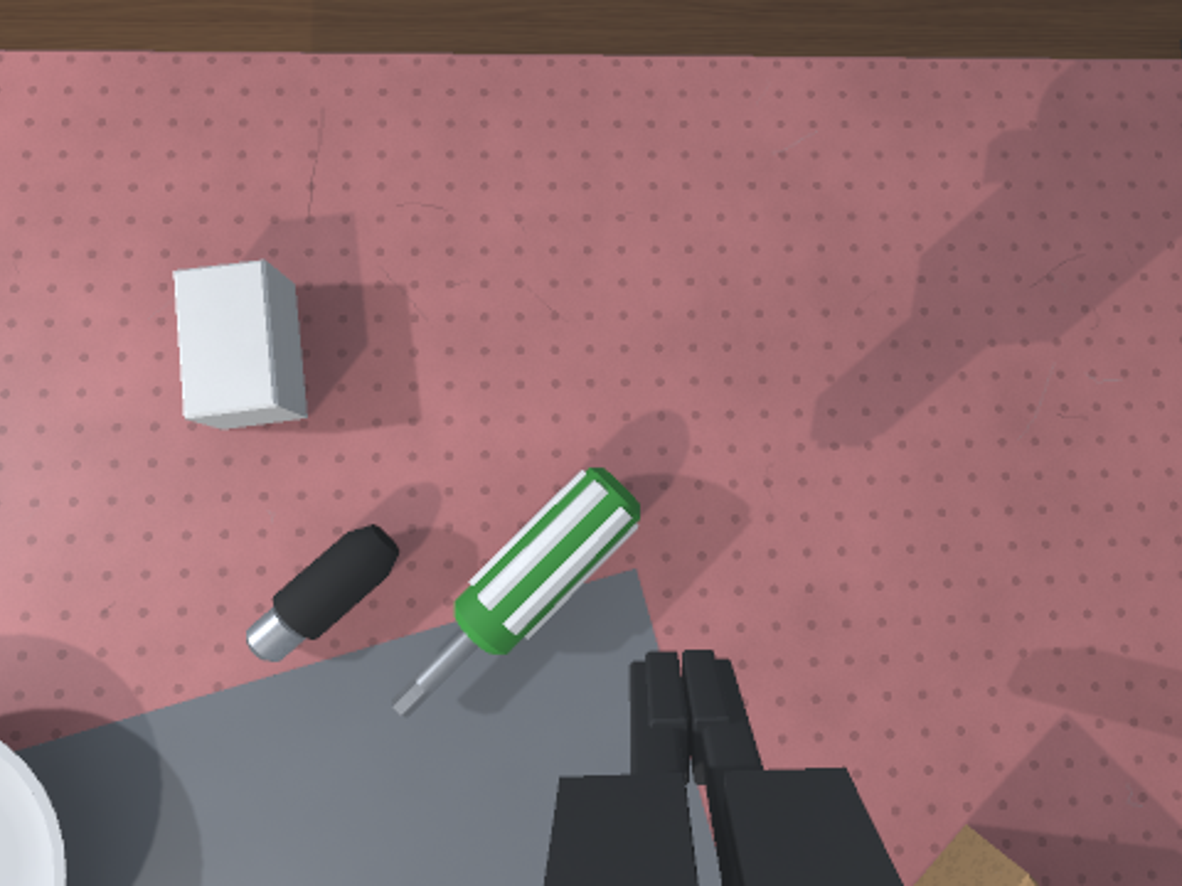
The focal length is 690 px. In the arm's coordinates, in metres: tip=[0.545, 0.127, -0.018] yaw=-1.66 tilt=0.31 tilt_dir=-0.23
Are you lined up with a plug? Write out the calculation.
Plug: pixel (323, 591)
Spot straight below the gripper: (657, 637)
Error right in the picture ≈ -0.099 m
Error up in the picture ≈ 0.019 m
Picture right, in the arm's axes = (cos(yaw), sin(yaw)) = (cos(-1.66), sin(-1.66)) = (-0.089, -0.996)
Picture up, in the arm's axes = (-sin(yaw), cos(yaw)) = (0.996, -0.089)
Move = error right × picture right + error up × picture up = -0.099 × (-0.089, -0.996) + 0.019 × (0.996, -0.089) = (0.028, 0.097) m
Target = tip + move = (0.545, 0.127) + (0.028, 0.097) = (0.573, 0.224) m
Distance to move = √(0.028² + 0.097²) = 0.101 m
Lined up (within 0.02 m)? 0.101 ≥ 0.02, so no
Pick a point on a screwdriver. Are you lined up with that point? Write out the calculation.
Screwdriver: pixel (533, 577)
Spot straight below the gripper: (657, 637)
Error right in the picture ≈ -0.037 m
Error up in the picture ≈ 0.022 m
Picture right, in the arm's axes = (cos(yaw), sin(yaw)) = (cos(-1.66), sin(-1.66)) = (-0.089, -0.996)
Picture up, in the arm's axes = (-sin(yaw), cos(yaw)) = (0.996, -0.089)
Move = error right × picture right + error up × picture up = -0.037 × (-0.089, -0.996) + 0.022 × (0.996, -0.089) = (0.025, 0.035) m
Target = tip + move = (0.545, 0.127) + (0.025, 0.035) = (0.570, 0.162) m
Distance to move = √(0.025² + 0.035²) = 0.043 m
Lined up (within 0.02 m)? 0.043 ≥ 0.02, so no
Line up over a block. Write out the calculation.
Block: pixel (240, 345)
Spot straight below the gripper: (657, 637)
Error right in the picture ≈ -0.124 m
Error up in the picture ≈ 0.092 m
Picture right, in the arm's axes = (cos(yaw), sin(yaw)) = (cos(-1.66), sin(-1.66)) = (-0.089, -0.996)
Picture up, in the arm's axes = (-sin(yaw), cos(yaw)) = (0.996, -0.089)
Move = error right × picture right + error up × picture up = -0.124 × (-0.089, -0.996) + 0.092 × (0.996, -0.089) = (0.103, 0.115) m
Target = tip + move = (0.545, 0.127) + (0.103, 0.115) = (0.648, 0.242) m
Distance to move = √(0.103² + 0.115²) = 0.154 m
Lined up to begin with (within 0.02 m)? 0.154 ≥ 0.02, so no
